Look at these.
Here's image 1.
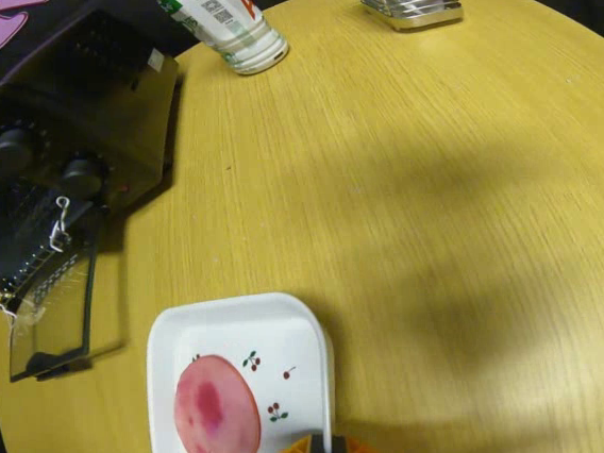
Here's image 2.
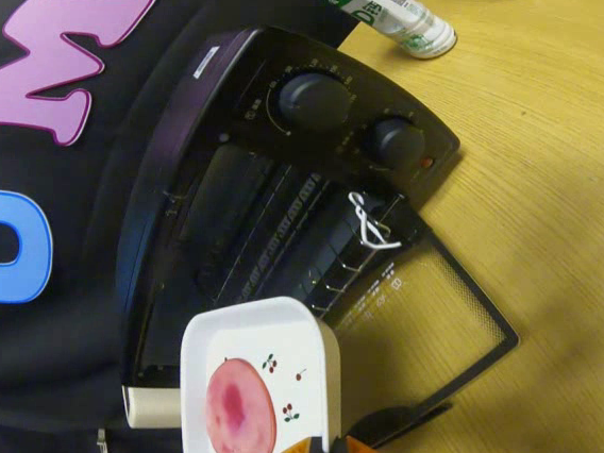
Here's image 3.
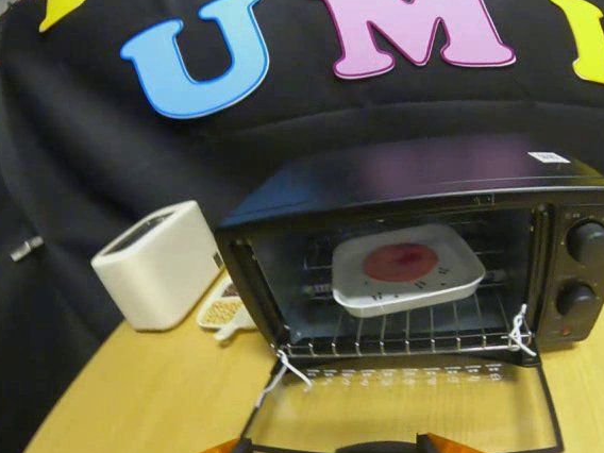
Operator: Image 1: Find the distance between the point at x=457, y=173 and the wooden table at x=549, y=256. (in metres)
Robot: Around 0.073 meters.
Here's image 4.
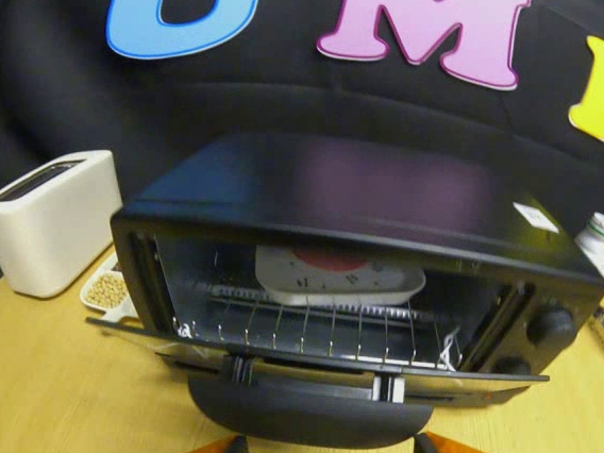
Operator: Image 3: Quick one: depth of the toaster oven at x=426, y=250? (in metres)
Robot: Around 0.355 meters.
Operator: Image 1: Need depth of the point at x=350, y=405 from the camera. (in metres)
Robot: Around 0.158 meters.
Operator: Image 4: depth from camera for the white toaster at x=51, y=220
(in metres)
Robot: Around 0.370 meters.
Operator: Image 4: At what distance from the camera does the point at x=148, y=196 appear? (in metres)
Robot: Around 0.222 meters.
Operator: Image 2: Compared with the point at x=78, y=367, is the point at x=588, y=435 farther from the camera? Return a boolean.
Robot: False
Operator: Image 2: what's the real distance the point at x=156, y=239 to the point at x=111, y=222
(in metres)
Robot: Around 0.502 meters.
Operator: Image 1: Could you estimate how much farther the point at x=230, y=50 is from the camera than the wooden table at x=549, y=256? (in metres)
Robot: Around 0.146 meters.
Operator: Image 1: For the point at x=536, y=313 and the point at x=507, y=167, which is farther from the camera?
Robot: The point at x=507, y=167.
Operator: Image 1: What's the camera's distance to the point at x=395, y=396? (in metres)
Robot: Around 0.150 meters.
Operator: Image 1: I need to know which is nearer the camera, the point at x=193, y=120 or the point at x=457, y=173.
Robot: The point at x=457, y=173.
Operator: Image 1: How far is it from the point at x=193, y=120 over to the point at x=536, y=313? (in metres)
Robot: Around 0.345 meters.
